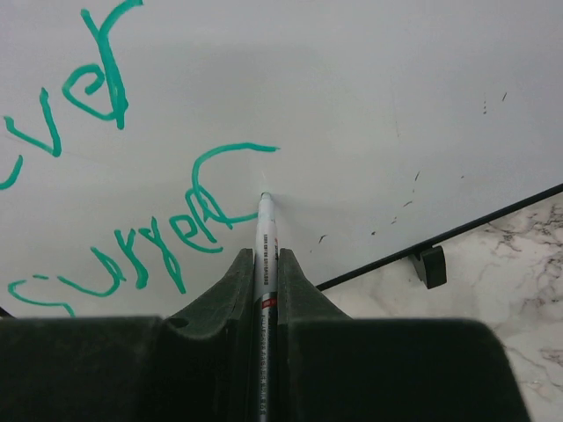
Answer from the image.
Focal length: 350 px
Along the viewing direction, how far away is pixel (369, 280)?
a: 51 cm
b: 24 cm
b
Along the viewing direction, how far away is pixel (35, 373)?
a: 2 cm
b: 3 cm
b
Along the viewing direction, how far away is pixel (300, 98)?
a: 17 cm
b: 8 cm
a
